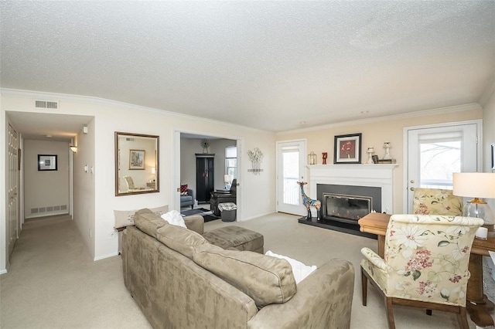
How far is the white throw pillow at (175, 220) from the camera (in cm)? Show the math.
Edge pixels: (160, 216), (185, 222)
True size ≈ 28.5 cm
Apparent size = sqrt((185 - 160)^2 + (222 - 216)^2) = 26 px
Focal length ≈ 220 px
Depth = focal length * true size / apparent size = 220 * 28.5 / 26 = 241.2 cm
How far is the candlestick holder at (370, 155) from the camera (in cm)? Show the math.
Edge pixels: (370, 146), (370, 164)
True size ≈ 37.3 cm
Apparent size = 164 - 146 = 18 px
Depth = focal length * true size / apparent size = 220 * 37.3 / 18 = 455.9 cm
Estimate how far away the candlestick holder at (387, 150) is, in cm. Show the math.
Edge pixels: (387, 141), (387, 159)
True size ≈ 36.5 cm
Apparent size = 159 - 141 = 18 px
Depth = focal length * true size / apparent size = 220 * 36.5 / 18 = 446.1 cm
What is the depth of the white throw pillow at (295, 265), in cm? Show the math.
Edge pixels: (264, 253), (315, 270)
True size ≈ 34.3 cm
Apparent size = sqrt((315 - 264)^2 + (270 - 253)^2) = 54 px
Depth = focal length * true size / apparent size = 220 * 34.3 / 54 = 139.7 cm
